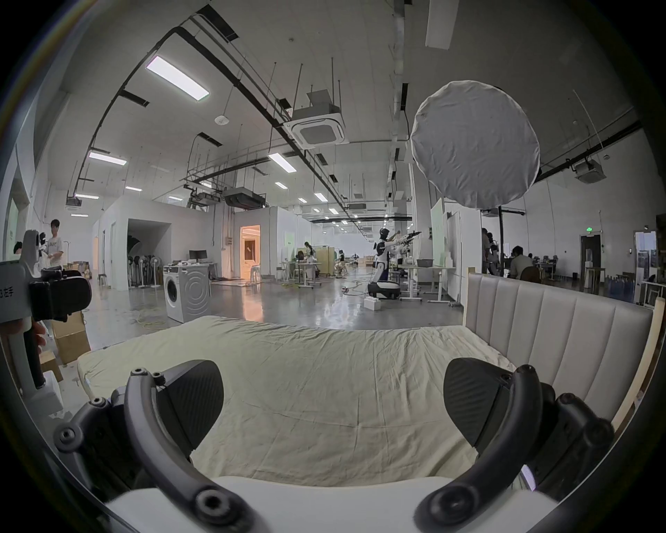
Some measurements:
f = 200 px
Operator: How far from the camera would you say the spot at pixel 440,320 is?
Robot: Its depth is about 254.7 centimetres.
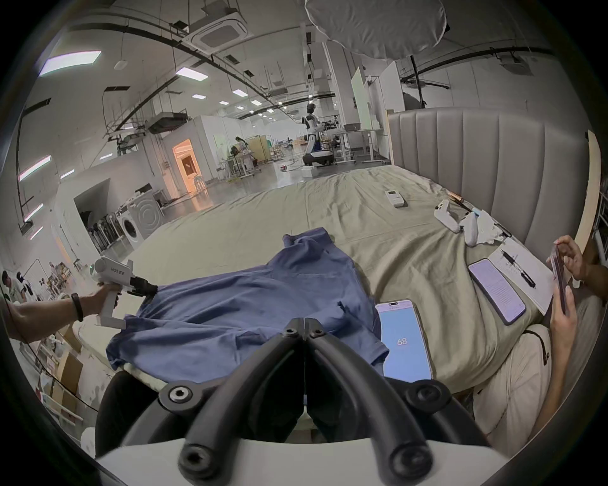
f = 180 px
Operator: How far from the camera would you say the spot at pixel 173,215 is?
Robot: Its depth is about 401.2 centimetres.
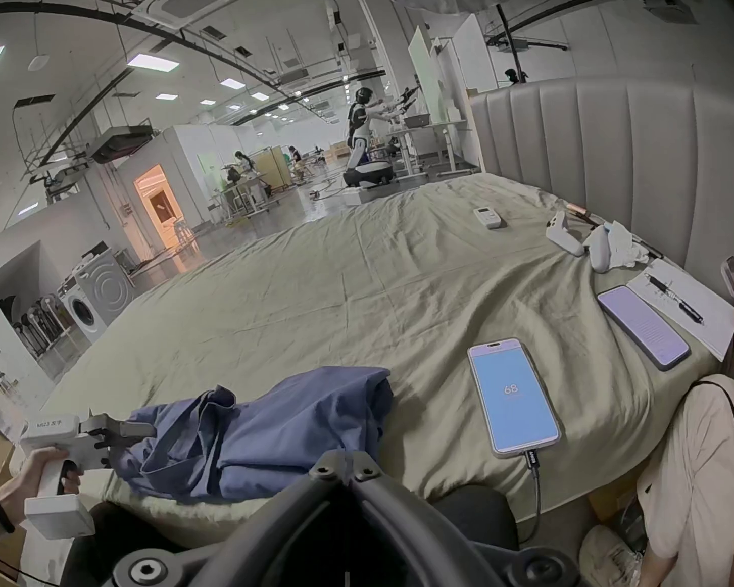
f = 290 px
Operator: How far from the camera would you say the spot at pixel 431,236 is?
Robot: Its depth is about 68.9 centimetres.
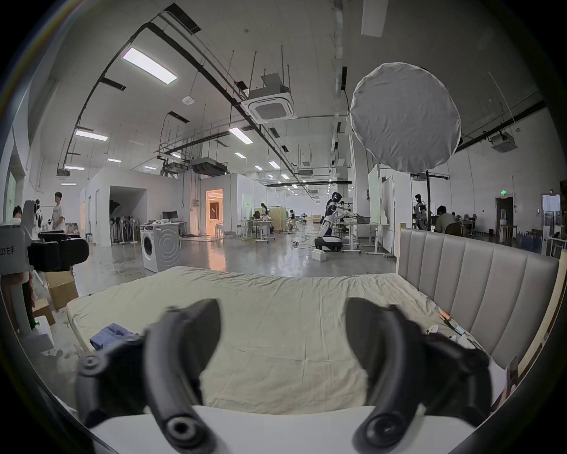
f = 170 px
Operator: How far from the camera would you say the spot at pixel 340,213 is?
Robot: Its depth is about 433.0 centimetres.
